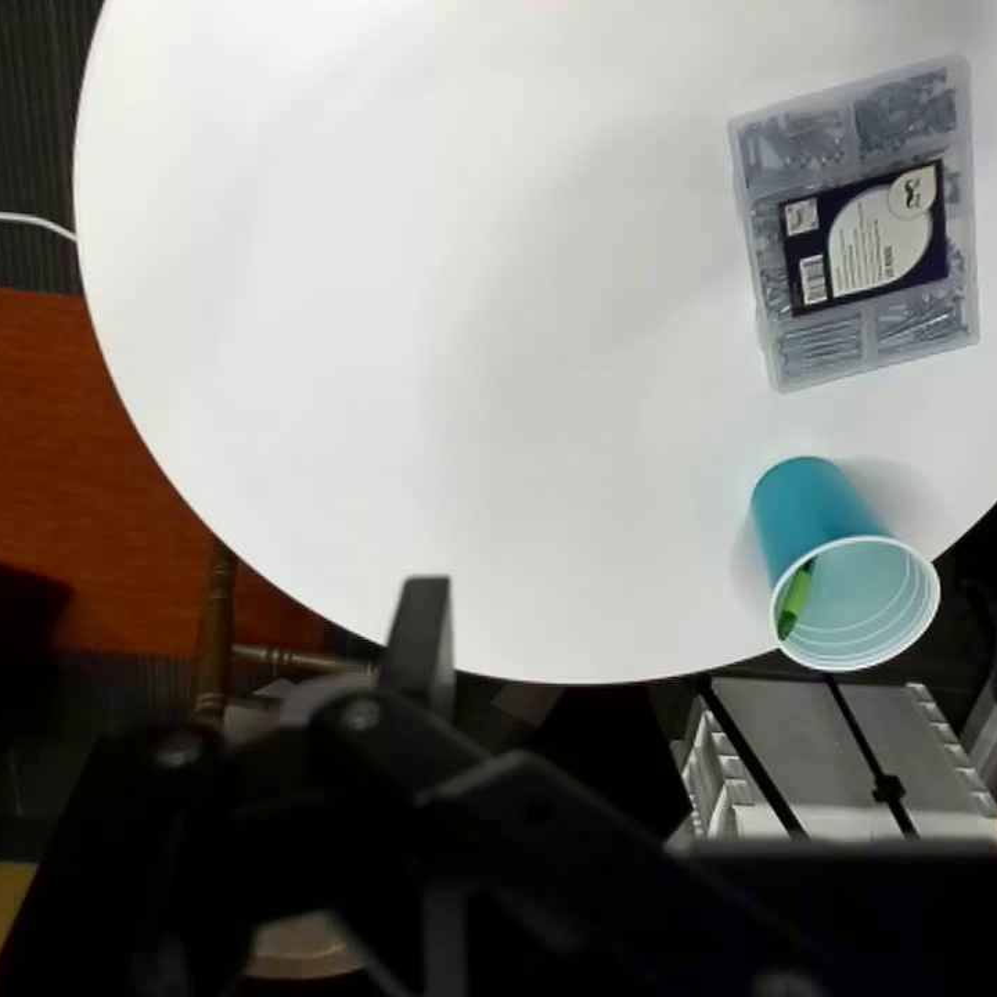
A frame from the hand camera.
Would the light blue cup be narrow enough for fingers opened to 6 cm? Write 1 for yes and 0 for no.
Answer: 0
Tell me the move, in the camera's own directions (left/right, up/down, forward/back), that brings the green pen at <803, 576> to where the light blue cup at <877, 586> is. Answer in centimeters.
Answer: right by 4.8 cm / down by 0.7 cm / forward by 1.4 cm
